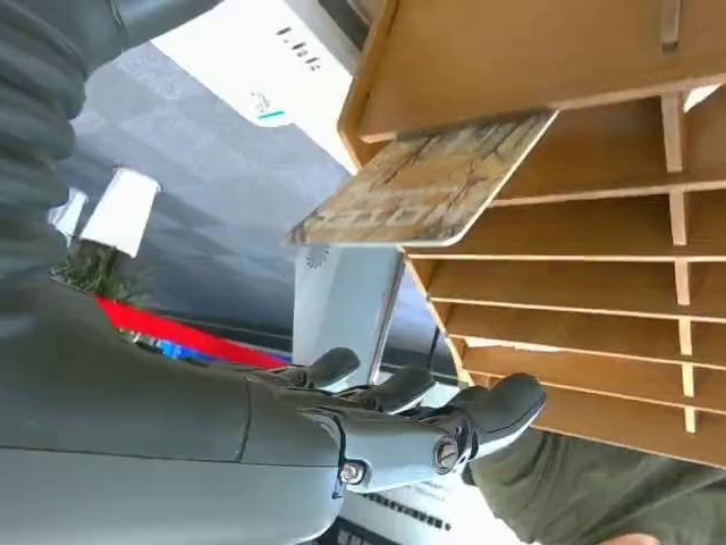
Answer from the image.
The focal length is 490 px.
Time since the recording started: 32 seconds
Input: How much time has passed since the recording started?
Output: 32 seconds
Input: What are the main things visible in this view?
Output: Robot hand, wooden shelves, patterned panel, white boxes, plant, red strip
Input: Measure the straight-line distance from the spot at 94,267 to the patterned card at 425,187. [cm]
Output: approx 274.2 centimeters
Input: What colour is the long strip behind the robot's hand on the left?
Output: Red
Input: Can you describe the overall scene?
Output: A dark grey robotic hand reaches in from the left towards a wooden rack with several compartments, where a thin patterned panel sticks out. The view is tilted, with a grey carpeted floor, white box-like objects and a plant in the background. Part of a person in dark green clothing shows at the lower right.
